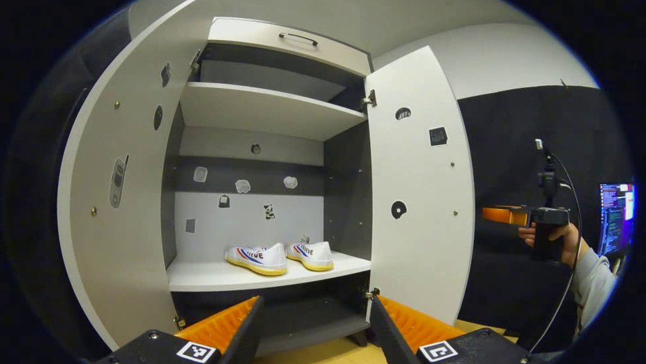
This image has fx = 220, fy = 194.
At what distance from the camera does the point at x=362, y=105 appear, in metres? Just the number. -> 0.574
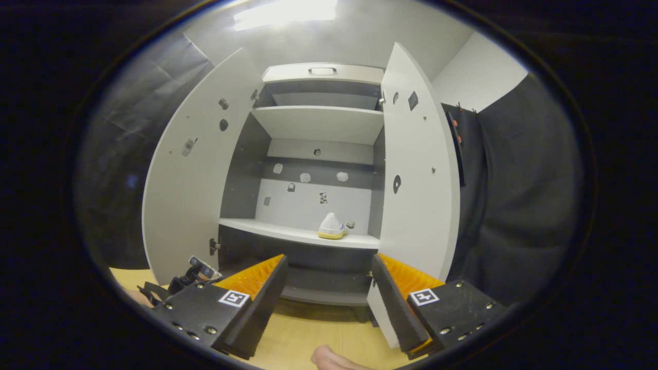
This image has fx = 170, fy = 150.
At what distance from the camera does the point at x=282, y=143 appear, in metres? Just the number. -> 0.748
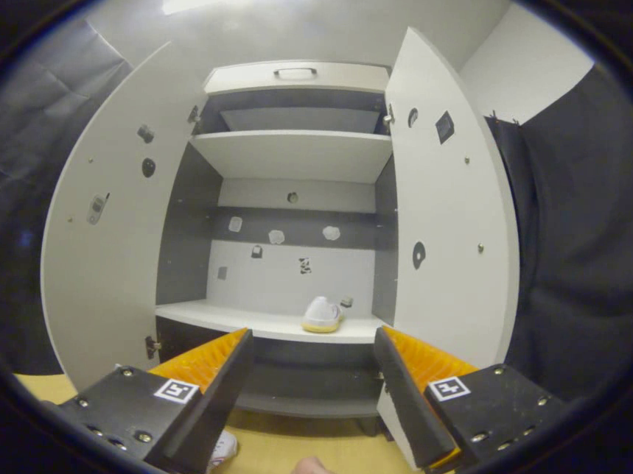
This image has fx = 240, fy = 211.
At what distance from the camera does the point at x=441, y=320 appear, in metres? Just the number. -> 0.230
